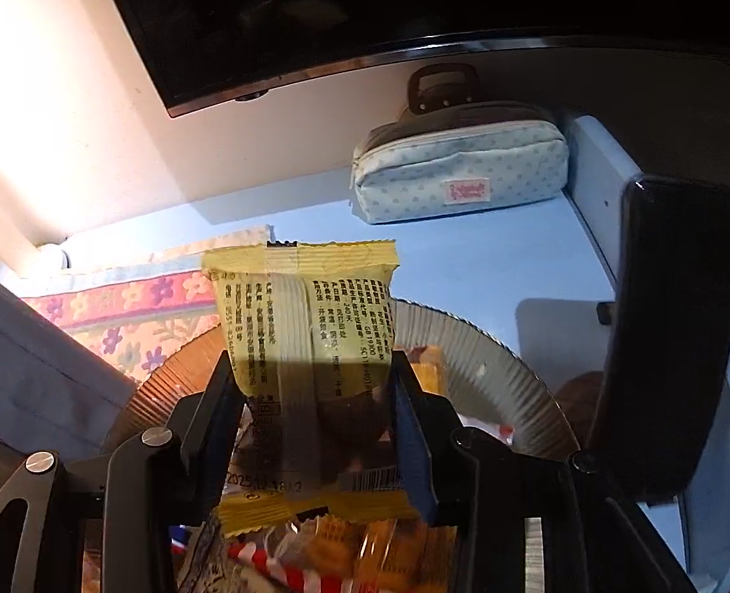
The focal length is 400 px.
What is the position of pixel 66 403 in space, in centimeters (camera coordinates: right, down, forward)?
(-16.4, 6.6, 17.4)

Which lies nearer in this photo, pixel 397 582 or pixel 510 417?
pixel 397 582

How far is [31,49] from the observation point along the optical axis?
236 mm

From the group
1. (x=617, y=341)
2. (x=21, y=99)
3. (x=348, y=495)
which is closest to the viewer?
(x=348, y=495)

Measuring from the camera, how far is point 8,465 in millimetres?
127

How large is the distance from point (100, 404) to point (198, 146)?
28.9cm

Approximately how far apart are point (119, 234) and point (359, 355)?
450 mm

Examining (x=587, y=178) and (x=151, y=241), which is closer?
(x=587, y=178)

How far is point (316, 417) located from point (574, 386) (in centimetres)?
21.5

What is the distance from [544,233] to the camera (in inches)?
12.79

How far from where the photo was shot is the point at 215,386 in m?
0.094

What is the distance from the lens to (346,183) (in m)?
0.403

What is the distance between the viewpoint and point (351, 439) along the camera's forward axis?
100 mm

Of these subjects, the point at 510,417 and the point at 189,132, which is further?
the point at 189,132

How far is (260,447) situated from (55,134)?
45.1cm

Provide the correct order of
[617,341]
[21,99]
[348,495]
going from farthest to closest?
1. [21,99]
2. [617,341]
3. [348,495]

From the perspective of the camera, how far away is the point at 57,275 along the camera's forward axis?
0.367 meters

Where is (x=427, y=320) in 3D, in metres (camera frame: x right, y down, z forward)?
(0.035, 0.014, 0.224)

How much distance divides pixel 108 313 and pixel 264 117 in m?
0.252

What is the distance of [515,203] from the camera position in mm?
341

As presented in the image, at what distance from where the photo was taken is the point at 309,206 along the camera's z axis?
39.3cm

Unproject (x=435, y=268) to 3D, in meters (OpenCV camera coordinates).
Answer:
(0.058, -0.022, 0.325)
